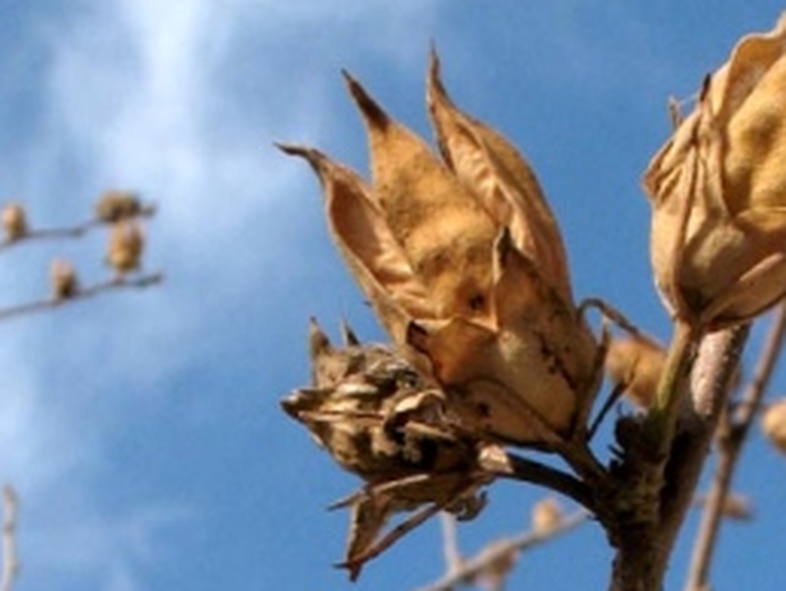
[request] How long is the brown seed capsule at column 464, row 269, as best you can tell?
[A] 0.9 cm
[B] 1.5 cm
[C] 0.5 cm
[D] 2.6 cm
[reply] [D]
